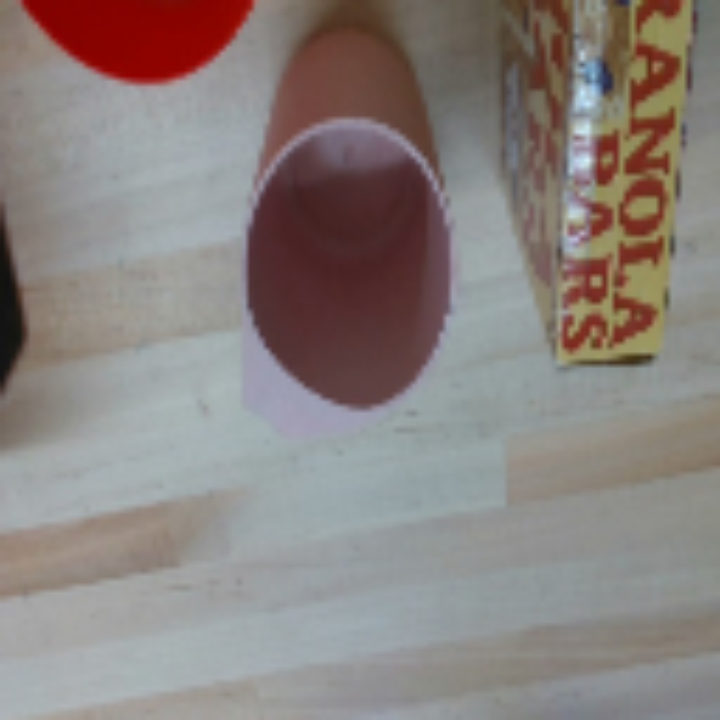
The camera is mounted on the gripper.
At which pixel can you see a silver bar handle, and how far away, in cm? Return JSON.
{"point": null, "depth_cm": null}
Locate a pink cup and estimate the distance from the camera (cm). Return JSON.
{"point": [345, 267], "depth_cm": 32.8}
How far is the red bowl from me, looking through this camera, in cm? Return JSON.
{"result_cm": 27.3}
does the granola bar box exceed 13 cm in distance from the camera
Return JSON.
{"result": true}
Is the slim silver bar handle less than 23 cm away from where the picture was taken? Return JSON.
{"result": null}
